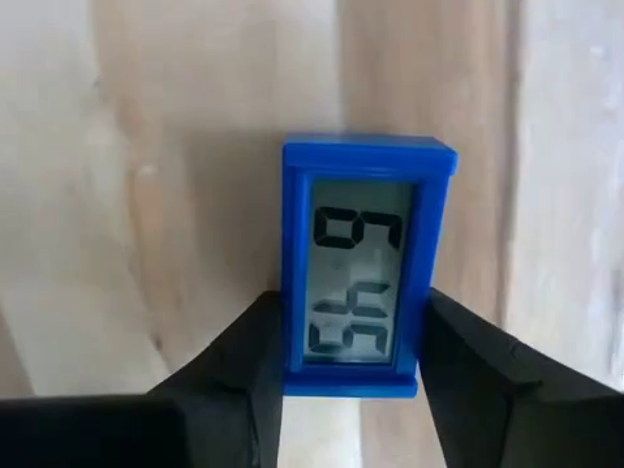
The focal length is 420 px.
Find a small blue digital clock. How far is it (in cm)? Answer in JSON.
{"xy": [370, 265], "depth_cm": 9.1}
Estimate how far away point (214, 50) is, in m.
0.09
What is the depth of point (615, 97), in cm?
10.8
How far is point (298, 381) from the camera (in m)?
0.10
